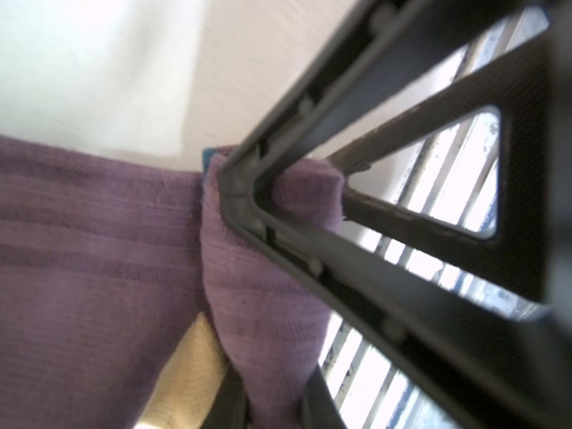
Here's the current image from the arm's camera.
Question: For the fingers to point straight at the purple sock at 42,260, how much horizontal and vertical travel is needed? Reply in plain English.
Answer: The planar move that aligns the end effector with the purple sock at 42,260 is 7.2 cm left and 4.2 cm up.

